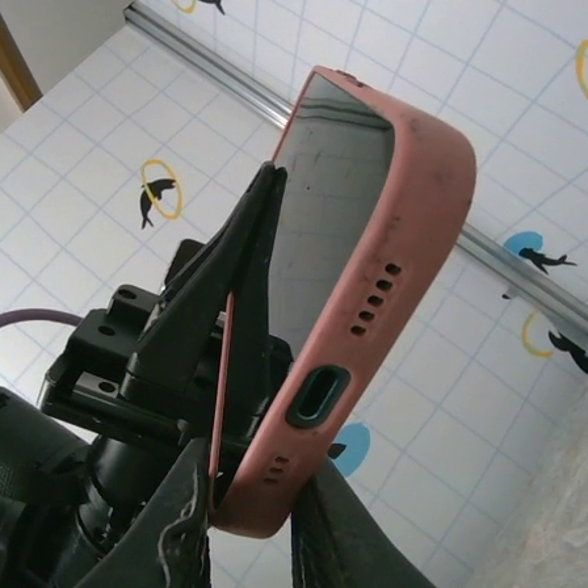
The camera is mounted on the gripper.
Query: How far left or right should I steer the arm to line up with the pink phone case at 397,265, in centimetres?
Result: Best guess: 1.6 centimetres right.
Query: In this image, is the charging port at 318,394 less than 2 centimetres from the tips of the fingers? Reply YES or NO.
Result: NO
